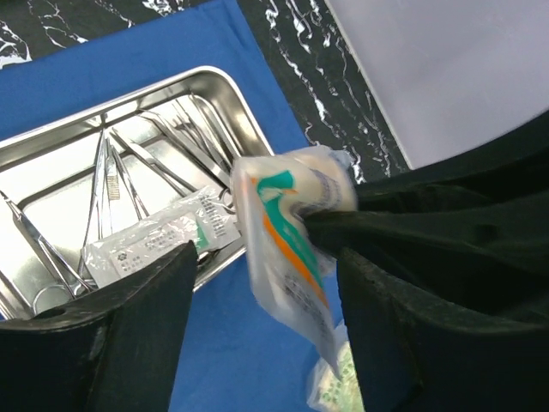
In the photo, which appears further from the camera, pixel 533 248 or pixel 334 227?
pixel 334 227

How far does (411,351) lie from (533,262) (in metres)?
0.058

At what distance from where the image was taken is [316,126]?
426 millimetres

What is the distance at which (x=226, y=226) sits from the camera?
326 millimetres

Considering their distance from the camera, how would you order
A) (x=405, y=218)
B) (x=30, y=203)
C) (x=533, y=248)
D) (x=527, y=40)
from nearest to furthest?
(x=533, y=248) < (x=405, y=218) < (x=30, y=203) < (x=527, y=40)

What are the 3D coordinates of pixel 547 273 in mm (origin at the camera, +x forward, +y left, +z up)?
(98, -82, -19)

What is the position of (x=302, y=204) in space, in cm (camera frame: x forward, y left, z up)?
(12.7, -1.3, 0.1)

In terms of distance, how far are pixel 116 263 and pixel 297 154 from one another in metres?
0.202

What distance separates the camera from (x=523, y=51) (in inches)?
15.69

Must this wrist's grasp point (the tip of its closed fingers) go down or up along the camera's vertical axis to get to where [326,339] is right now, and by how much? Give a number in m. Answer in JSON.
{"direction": "down", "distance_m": 0.031}

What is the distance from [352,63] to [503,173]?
41.4 centimetres

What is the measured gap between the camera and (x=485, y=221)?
0.346 feet

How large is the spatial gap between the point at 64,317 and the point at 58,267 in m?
0.224

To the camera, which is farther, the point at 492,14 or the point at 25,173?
the point at 492,14

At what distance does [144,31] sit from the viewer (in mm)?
312

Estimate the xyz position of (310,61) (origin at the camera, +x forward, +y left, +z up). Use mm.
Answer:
(433, -54, 190)

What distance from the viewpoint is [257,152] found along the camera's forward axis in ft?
1.101

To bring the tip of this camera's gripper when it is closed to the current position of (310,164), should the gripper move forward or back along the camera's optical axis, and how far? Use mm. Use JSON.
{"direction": "back", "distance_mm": 20}

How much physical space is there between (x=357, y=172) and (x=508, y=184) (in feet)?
1.132

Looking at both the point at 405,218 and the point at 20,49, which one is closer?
the point at 405,218

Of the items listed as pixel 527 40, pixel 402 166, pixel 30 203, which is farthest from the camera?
pixel 402 166

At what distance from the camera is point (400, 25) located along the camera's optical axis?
46.6 centimetres

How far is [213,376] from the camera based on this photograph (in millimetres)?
309

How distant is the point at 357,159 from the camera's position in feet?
1.509

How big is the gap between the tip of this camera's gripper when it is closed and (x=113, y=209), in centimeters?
18.3

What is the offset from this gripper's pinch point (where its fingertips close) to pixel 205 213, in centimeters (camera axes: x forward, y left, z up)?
(17.0, 5.8, 1.4)

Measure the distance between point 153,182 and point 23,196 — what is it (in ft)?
0.320
